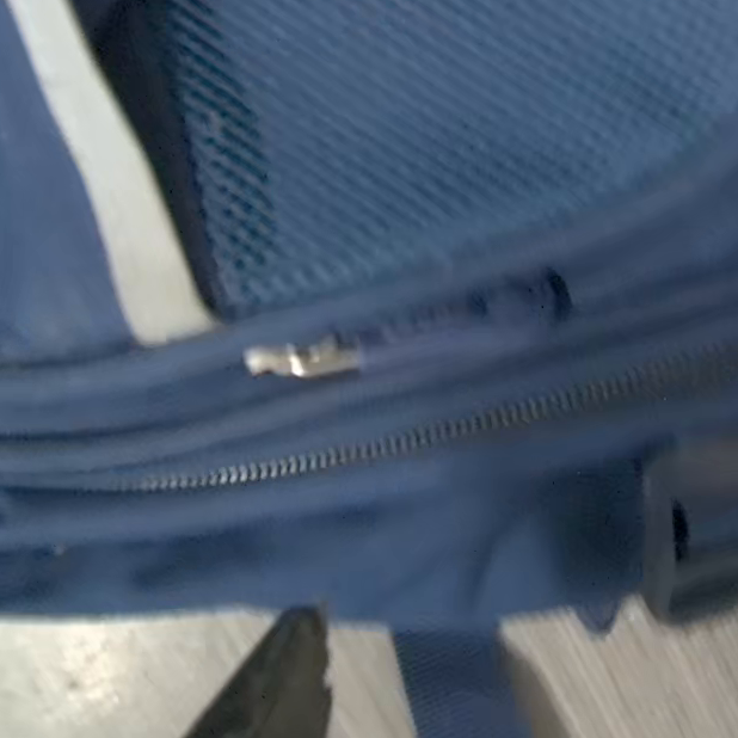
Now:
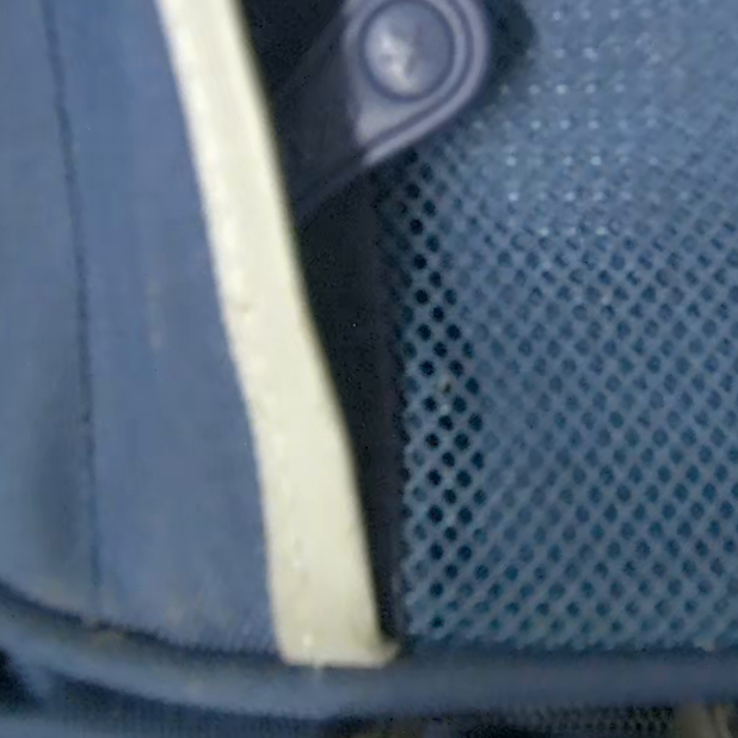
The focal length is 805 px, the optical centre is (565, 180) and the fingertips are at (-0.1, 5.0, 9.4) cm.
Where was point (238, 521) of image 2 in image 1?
[83, 244]
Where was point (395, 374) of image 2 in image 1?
[181, 128]
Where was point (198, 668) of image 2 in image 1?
[76, 367]
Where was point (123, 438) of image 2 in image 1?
out of view
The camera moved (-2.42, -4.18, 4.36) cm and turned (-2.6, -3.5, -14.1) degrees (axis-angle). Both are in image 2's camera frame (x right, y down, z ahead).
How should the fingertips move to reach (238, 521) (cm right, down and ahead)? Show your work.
Same point in image 1: (83, 244)
Lens distortion: small
Without the rotation = (83, 244) rotated by (2.6, 3.5, 14.1) degrees = (150, 97)
Parallax in y = 97 - 521 = -424 px
Pixels from centre = 97 - 180 = -83 px
Depth = (focal length × move down - pixels from centre × move ahead) / parallax = (805 × (-4.18) - (-83) × 4.36) / (-424) = (-3364.9 - (-361.88)) / (-424) = -3003.02 / (-424) = 7.1 cm
Right of the camera ≈ -2.9 cm
Down from the camera ≈ 2.8 cm
From the fingertips = (right, down, depth) - fingertips = (-2.9, 2.8, 7.1) - (-0.1, 5.0, 9.4) = (-2.8, -2.2, -2.3) cm
Between the fingers? no
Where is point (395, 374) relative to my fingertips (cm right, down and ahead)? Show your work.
Same point in image 1: (181, 128)
Lens distortion: small
Without the rotation = (181, 128) rotated by (2.6, 3.5, 14.1) degrees = (265, 9)
Parallax in y = 9 - 374 = -365 px
Pixels from centre = 9 - 180 = -171 px
Depth = (focal length × move down - pixels from centre × move ahead) / parallax = (805 × (-4.18) - (-171) × 4.36) / (-365) = (-3364.9 - (-745.56)) / (-365) = -2619.34 / (-365) = 7.2 cm
Right of the camera = (x - centre x) × depth / focal length = (395 - 565) × 7.2 / 805 = -1.5 cm
Down from the camera = (y - centre y) × depth / focal length = (374 - 180) × 7.2 / 805 = 1.7 cm
From the fingertips = (right, down, depth) - fingertips = (-1.5, 1.7, 7.2) - (-0.1, 5.0, 9.4) = (-1.4, -3.3, -2.2) cm
Between the fingers? no
